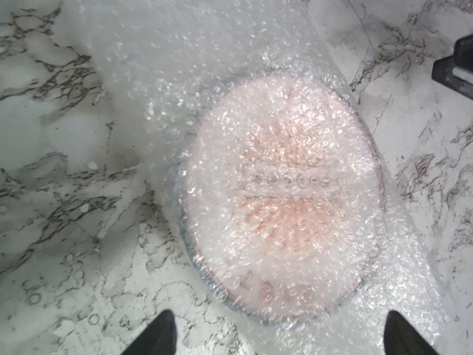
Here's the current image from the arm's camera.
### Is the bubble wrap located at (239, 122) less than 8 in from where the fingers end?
Yes

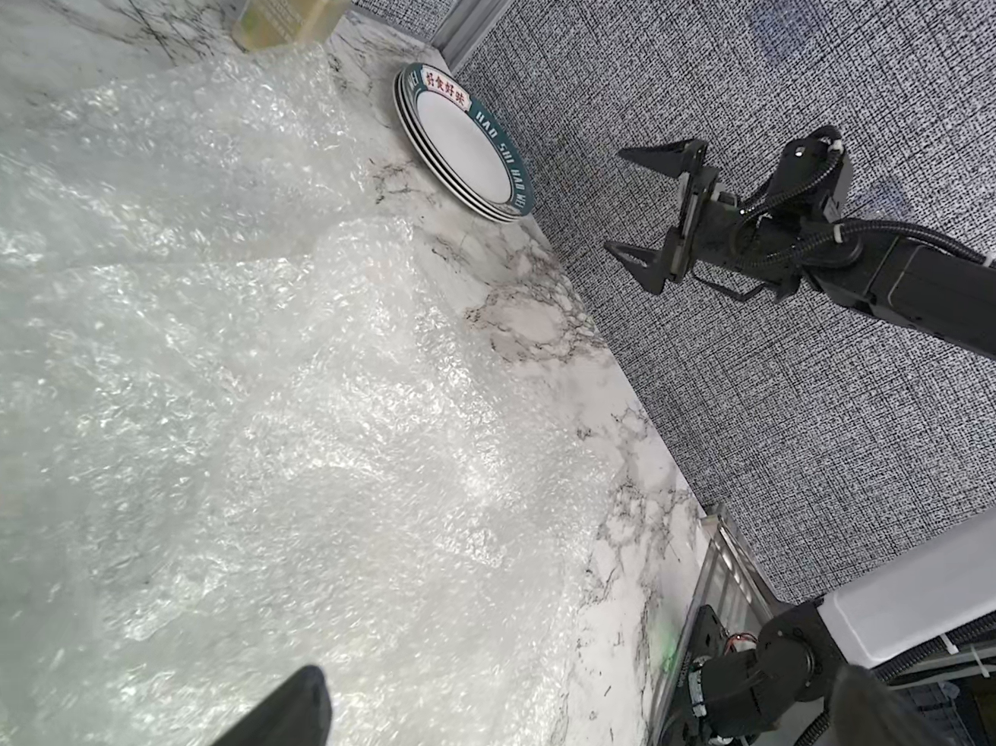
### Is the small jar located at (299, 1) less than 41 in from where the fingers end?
Yes

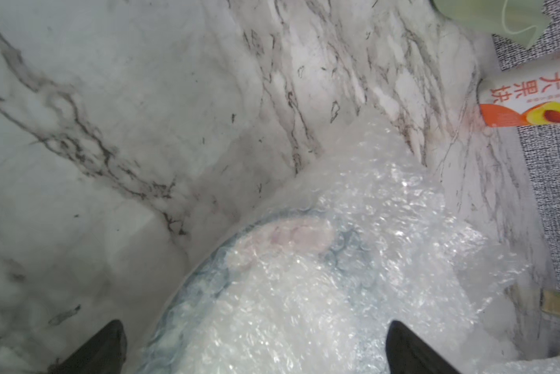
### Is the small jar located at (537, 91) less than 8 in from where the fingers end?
No

